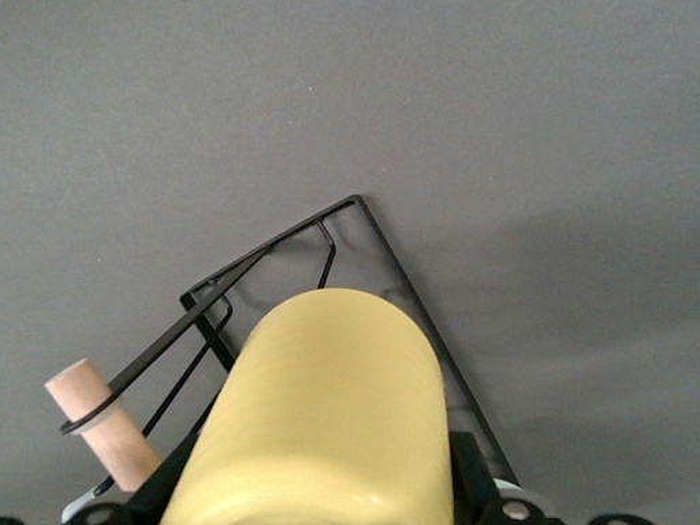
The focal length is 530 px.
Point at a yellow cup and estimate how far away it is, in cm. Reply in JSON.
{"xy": [314, 495], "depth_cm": 9.4}
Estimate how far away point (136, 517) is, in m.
0.115
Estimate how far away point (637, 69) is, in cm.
25.9
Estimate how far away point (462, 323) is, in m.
0.317
